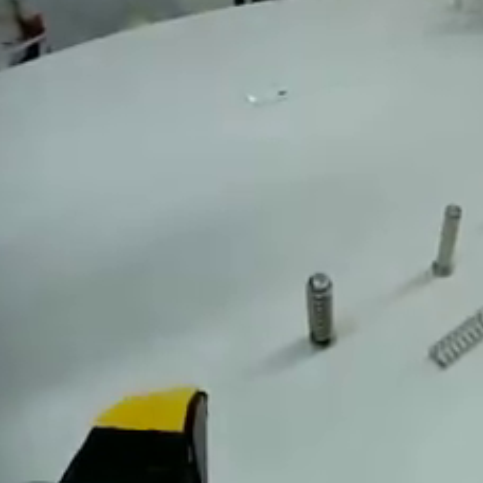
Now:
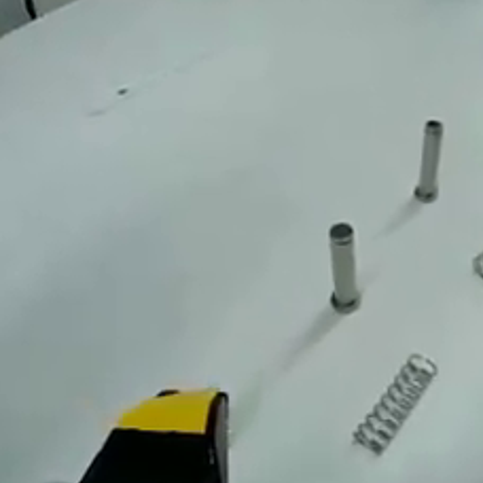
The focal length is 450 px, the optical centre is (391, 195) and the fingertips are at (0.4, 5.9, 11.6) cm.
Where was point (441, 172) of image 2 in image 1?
out of view
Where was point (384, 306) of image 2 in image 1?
[468, 279]
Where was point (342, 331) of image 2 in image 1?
[433, 287]
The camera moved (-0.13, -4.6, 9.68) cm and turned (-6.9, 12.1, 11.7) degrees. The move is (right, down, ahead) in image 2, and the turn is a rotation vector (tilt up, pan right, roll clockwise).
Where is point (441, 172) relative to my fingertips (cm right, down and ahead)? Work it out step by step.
Same point in image 1: out of view, so can't triangulate
Depth ≈ 33.5 cm
Right of the camera = (x − centre x) × depth / focal length = (441 − 391) × 33.5 / 450 = 3.7 cm
Down from the camera = (y − centre y) × depth / focal length = (172 − 195) × 33.5 / 450 = -1.7 cm
From the fingertips = (right, down, depth) − fingertips = (3.7, -1.7, 33.5) − (0.4, 5.9, 11.6) = (3.3, -7.6, 21.9) cm
Between the fingers? no
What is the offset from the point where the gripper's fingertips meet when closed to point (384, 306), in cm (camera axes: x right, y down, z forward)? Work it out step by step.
Same point in image 1: (468, 279)
Lens distortion: small
Without the rotation = (468, 279) rotated by (6.9, -12.1, -11.7) degrees = (382, 216)
Shift in y = 216 − 306 = -90 px
Pixels from centre = 216 − 195 = 21 px
Depth = (focal length × move down − pixels from centre × move ahead) / shift = (450 × (-4.6) − 21 × 9.68) / (-90) = (-2070 − 203.28) / (-90) = -2273.28 / (-90) = 25.3 cm
Right of the camera = (x − centre x) × depth / focal length = (384 − 391) × 25.3 / 450 = -0.4 cm
Down from the camera = (y − centre y) × depth / focal length = (306 − 195) × 25.3 / 450 = 6.2 cm
From the fingertips = (right, down, depth) − fingertips = (-0.4, 6.2, 25.3) − (0.4, 5.9, 11.6) = (-0.8, 0.3, 13.7) cm
Between the fingers? no
